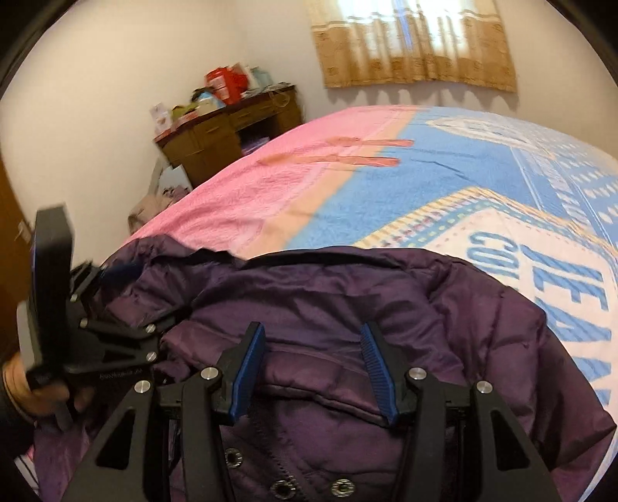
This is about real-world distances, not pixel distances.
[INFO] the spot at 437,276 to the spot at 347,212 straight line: 13 centimeters
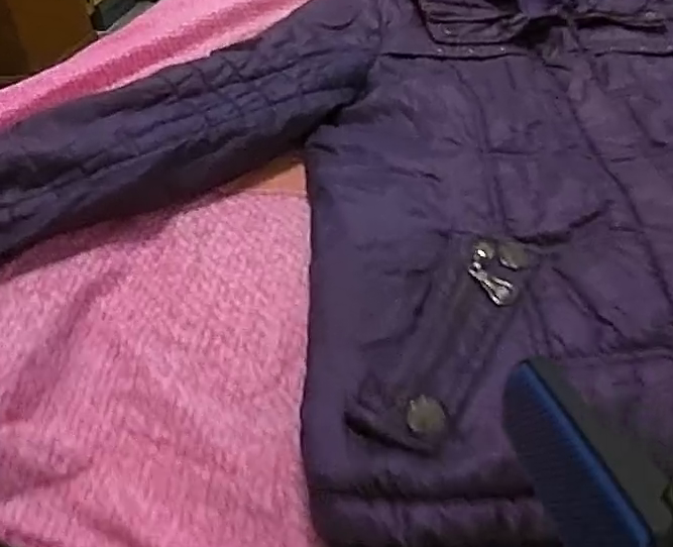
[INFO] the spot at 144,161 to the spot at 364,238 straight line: 14 centimeters
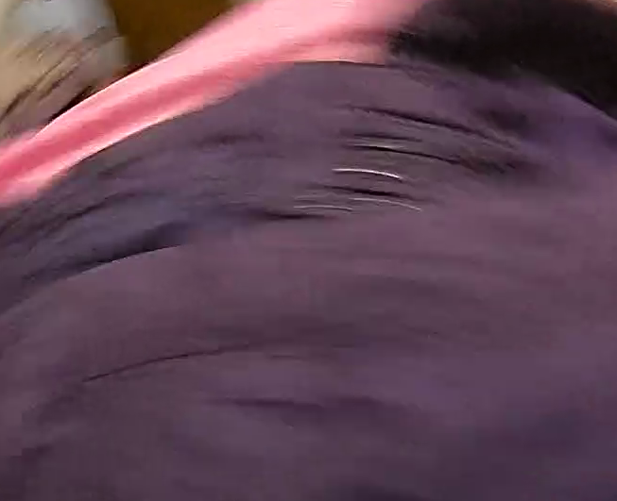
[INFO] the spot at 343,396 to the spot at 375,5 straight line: 44 centimeters
